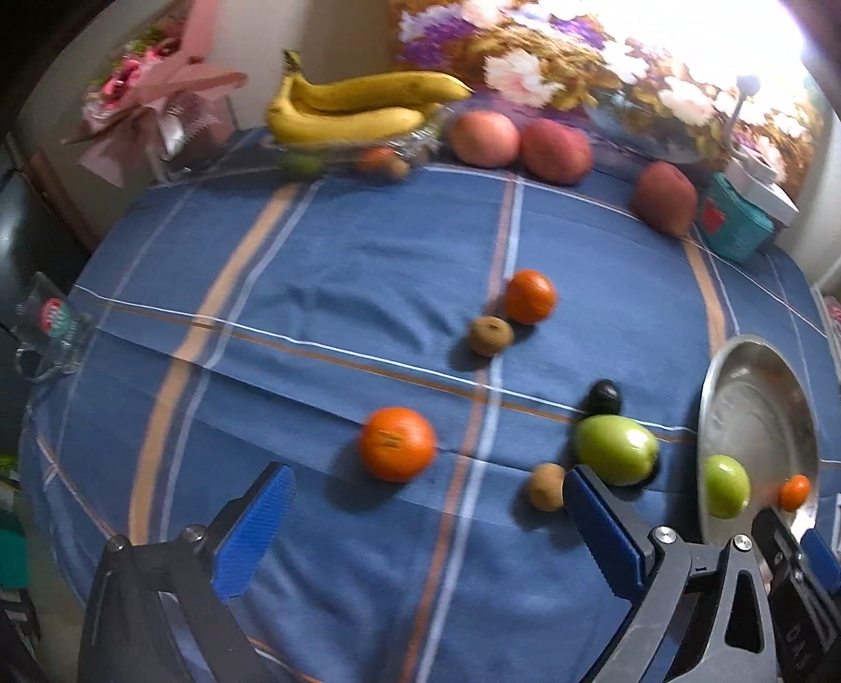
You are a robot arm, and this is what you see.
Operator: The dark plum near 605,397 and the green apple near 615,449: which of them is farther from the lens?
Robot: dark plum
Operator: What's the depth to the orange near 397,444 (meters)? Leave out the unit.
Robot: 0.152
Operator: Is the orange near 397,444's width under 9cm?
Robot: Yep.
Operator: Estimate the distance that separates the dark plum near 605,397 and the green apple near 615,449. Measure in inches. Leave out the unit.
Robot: 1.5
